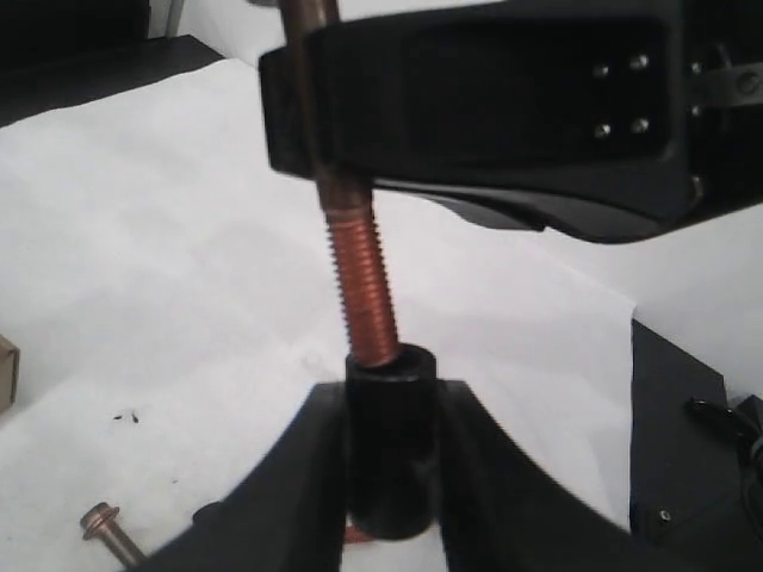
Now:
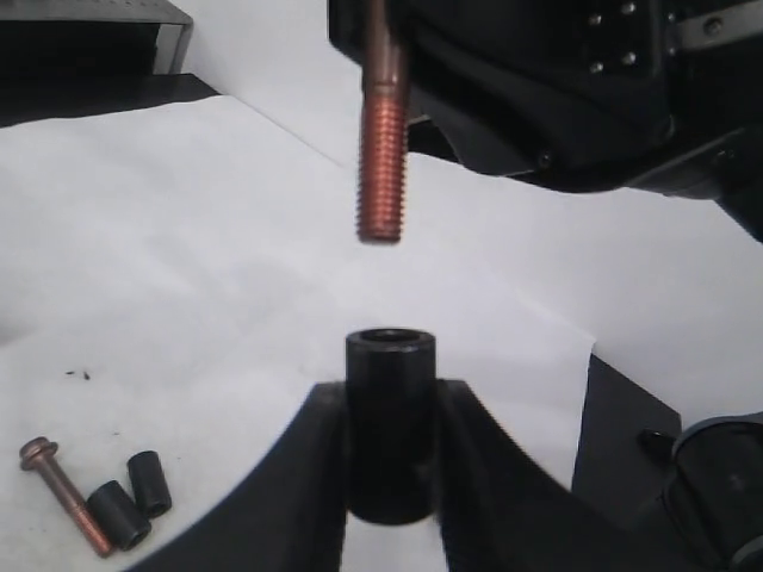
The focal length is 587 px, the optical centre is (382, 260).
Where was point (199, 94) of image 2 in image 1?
[200, 61]
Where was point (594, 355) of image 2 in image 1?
[635, 320]
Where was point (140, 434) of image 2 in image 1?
[199, 478]
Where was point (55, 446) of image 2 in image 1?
[117, 510]
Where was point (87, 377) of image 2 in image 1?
[136, 419]
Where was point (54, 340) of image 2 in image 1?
[95, 381]
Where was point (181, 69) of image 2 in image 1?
[178, 30]
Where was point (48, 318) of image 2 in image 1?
[84, 356]
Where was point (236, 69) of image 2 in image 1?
[238, 28]
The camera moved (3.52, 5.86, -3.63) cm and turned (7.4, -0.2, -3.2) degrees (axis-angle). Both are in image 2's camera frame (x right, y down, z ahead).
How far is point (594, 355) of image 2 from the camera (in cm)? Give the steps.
Match in image 1: (635, 320)
Lens distortion: small
With the camera's turn undone = (635, 320) rotated by (-7.4, 0.2, 3.2) degrees = (637, 413)
Parallax in y = 413 − 355 = 58 px
Pixels from centre = 413 − 260 = 153 px
Depth = (focal length × move down − pixels from centre × move ahead) ÷ parallax = (587 × 5.86 − 153 × (-3.63)) ÷ 58 = (3439.82 − (-555.39)) ÷ 58 = 3995.21 ÷ 58 = 68.9 cm
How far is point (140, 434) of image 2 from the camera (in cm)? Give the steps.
Match in image 1: (199, 478)
Lens distortion: small
With the camera's turn undone = (199, 478) rotated by (-7.4, 0.2, 3.2) degrees = (176, 557)
Parallax in y = 557 − 434 = 123 px
Pixels from centre = 557 − 260 = 297 px
Depth = (focal length × move down − pixels from centre × move ahead) ÷ parallax = (587 × 5.86 − 297 × (-3.63)) ÷ 123 = (3439.82 − (-1078.11)) ÷ 123 = 4517.93 ÷ 123 = 36.7 cm
